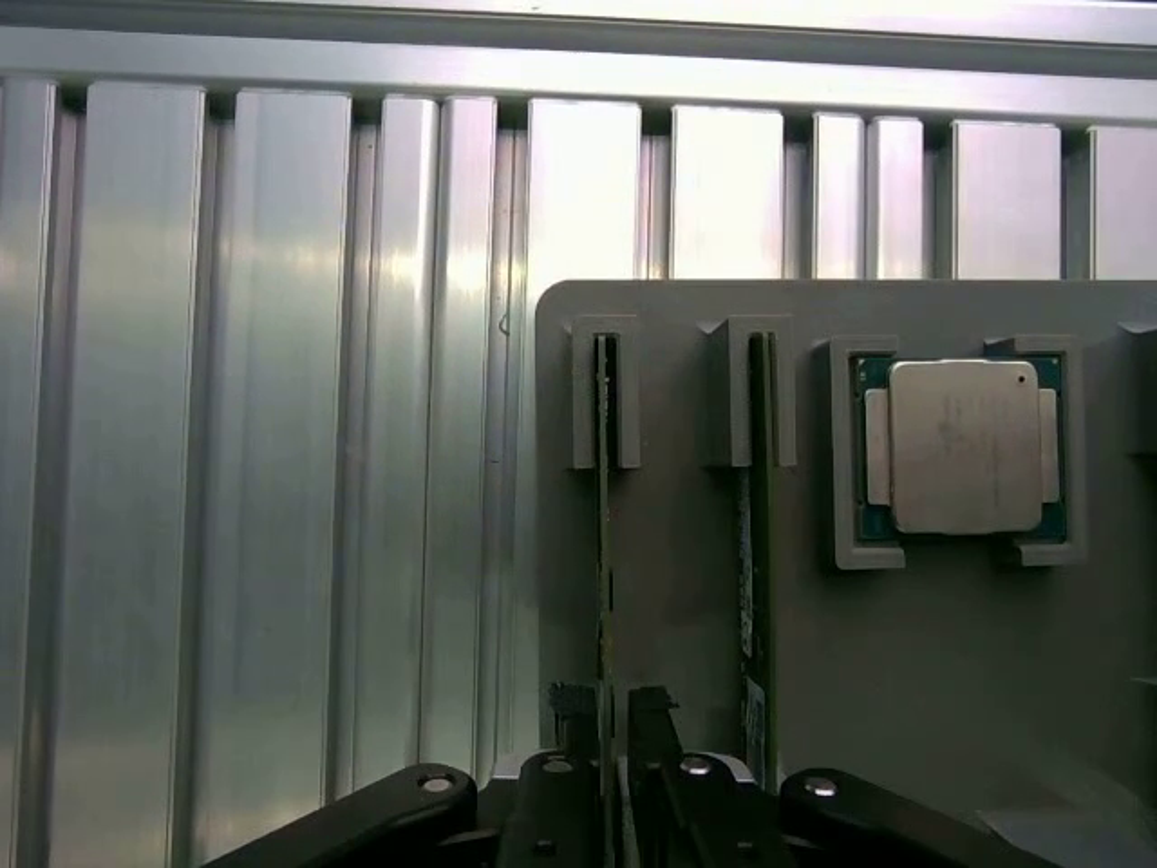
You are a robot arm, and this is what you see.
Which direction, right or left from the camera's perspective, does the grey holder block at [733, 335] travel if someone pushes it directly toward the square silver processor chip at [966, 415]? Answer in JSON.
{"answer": "right"}
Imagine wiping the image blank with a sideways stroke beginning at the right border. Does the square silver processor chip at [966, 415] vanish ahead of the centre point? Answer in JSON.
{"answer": "yes"}
